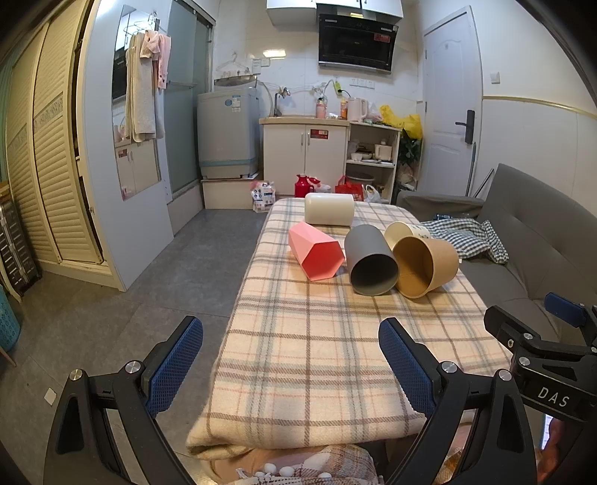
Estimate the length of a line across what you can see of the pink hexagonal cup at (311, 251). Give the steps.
Actual size ~ 5.7 cm
Edges: (298, 260), (333, 239)
Size in the image = sqrt((333 - 298)**2 + (260 - 239)**2) = 41 px
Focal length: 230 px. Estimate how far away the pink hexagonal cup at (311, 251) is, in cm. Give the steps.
Distance from the camera = focal length * actual size / size in the image = 230 * 5.7 / 41 = 32.0 cm
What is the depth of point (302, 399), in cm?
18.2
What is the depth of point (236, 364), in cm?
21.3
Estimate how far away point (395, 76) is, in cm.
160.7
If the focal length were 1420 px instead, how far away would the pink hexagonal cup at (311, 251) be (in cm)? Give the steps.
Distance from the camera = focal length * actual size / size in the image = 1420 * 5.7 / 41 = 197.4 cm
